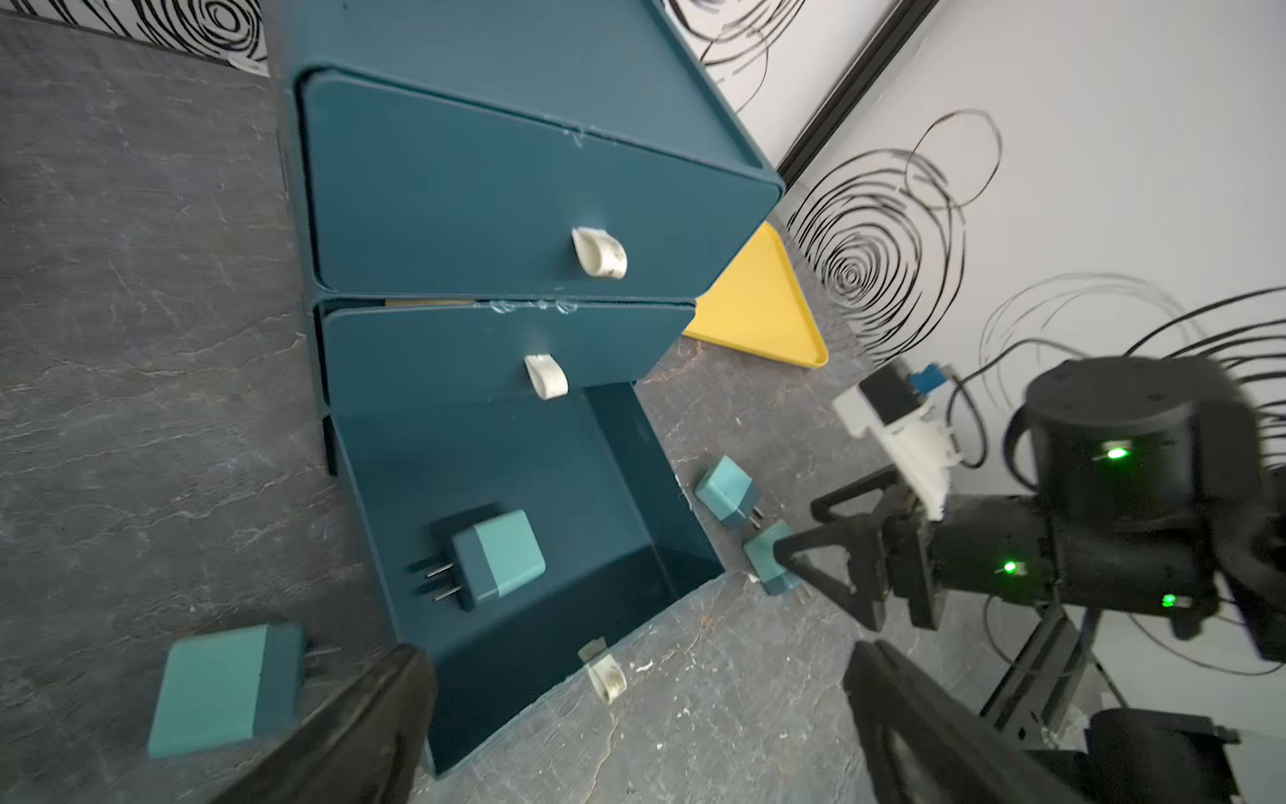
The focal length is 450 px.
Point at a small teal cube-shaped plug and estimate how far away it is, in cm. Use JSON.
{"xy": [234, 674], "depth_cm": 19.1}
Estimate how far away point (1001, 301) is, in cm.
60.2
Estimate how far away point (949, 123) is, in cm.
62.9
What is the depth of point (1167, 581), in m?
0.212
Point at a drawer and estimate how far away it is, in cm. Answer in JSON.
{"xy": [417, 356], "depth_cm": 19.5}
